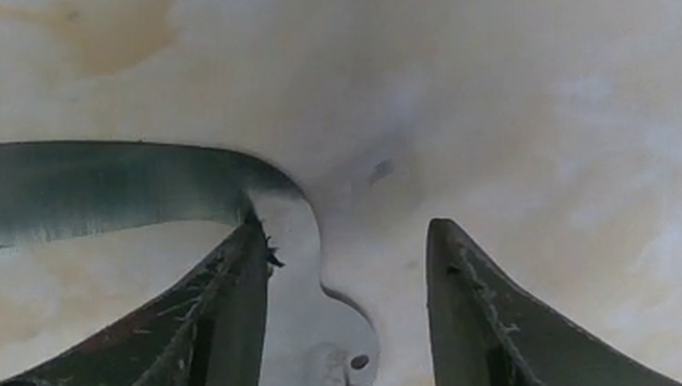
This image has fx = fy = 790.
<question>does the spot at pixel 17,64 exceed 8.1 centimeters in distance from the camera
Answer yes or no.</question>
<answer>yes</answer>
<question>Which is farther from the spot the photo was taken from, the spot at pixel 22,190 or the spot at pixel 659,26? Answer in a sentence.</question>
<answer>I'd go with the spot at pixel 659,26.</answer>
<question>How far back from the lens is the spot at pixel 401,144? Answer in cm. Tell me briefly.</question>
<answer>Looks like 15.3 centimeters.</answer>
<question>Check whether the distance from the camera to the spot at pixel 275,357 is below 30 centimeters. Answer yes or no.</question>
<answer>yes</answer>
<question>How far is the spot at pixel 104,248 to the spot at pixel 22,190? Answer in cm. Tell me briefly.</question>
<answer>About 1.9 centimeters apart.</answer>
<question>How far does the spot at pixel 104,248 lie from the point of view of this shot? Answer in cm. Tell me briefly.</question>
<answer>Roughly 14.5 centimeters.</answer>
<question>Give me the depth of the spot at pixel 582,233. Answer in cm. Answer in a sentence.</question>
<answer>It's about 18.2 centimeters away.</answer>
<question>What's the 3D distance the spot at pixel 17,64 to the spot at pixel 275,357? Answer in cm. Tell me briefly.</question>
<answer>Just about 8.2 centimeters.</answer>
